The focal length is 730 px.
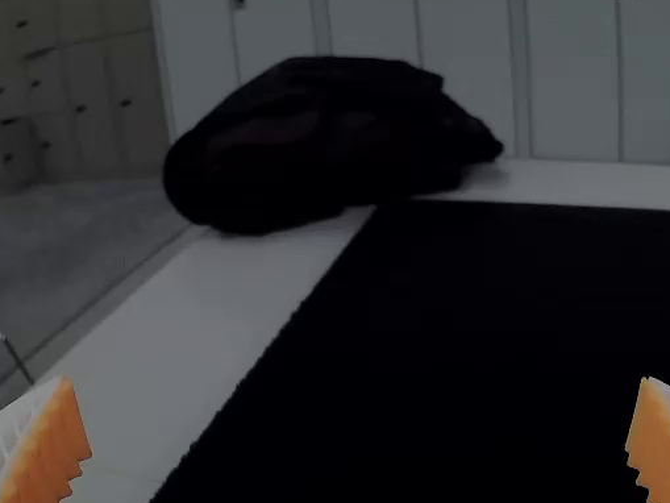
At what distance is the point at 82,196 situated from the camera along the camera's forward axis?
4053 millimetres

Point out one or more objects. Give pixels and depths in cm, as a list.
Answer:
- mat (431, 387): 51.1 cm

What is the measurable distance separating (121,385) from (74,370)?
61 millimetres

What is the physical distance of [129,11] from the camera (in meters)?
3.81

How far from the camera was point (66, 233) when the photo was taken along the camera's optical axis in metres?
3.41

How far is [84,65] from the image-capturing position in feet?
13.24

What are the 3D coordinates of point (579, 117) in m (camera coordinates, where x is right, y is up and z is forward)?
(1.176, 0.656, 3.290)

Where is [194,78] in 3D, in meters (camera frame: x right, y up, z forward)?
(-0.780, 0.956, 3.826)

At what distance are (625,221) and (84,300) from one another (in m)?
2.25

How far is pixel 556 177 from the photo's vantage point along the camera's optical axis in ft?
3.29

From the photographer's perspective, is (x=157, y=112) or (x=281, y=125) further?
(x=157, y=112)

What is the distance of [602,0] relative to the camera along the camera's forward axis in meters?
3.02

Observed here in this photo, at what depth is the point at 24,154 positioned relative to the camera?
4374mm

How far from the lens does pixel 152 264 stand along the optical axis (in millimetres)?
2899

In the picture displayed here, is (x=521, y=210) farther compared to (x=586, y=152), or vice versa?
(x=586, y=152)

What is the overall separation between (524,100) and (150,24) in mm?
2092

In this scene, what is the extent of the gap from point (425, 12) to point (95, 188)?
2220mm

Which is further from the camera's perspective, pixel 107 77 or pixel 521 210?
pixel 107 77
